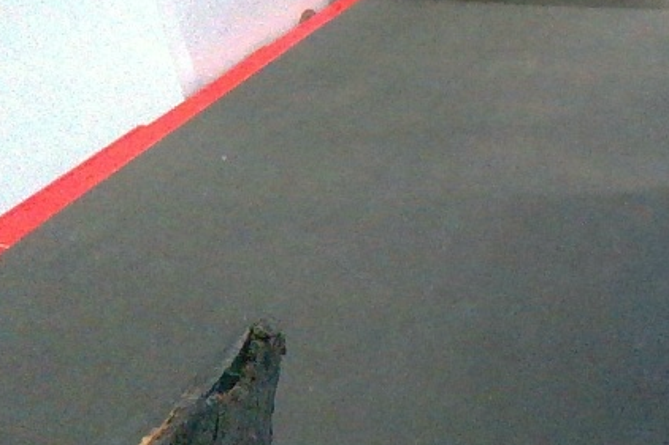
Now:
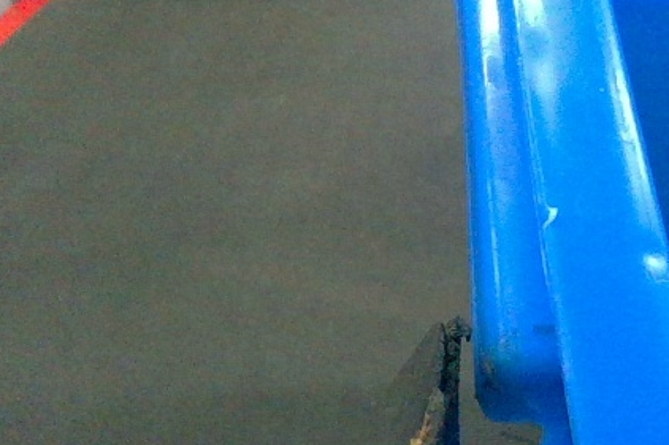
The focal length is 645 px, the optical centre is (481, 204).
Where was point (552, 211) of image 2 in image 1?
moved
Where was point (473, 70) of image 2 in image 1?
moved
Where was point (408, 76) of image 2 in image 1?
[638, 55]
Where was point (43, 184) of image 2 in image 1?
[358, 95]
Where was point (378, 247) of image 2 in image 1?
[614, 147]
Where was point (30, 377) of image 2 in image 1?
[357, 187]
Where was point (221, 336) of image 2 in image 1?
[490, 182]
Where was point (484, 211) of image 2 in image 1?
moved
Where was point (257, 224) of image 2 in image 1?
[516, 127]
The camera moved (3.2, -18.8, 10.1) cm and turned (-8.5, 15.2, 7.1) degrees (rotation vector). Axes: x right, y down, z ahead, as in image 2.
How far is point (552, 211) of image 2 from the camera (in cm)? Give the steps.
Same point in image 1: it moved, so can't triangulate
Depth by eye ≈ 7.9 cm
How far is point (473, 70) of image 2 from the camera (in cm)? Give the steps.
Same point in image 1: it moved, so can't triangulate
Depth by eye ≈ 10.2 cm
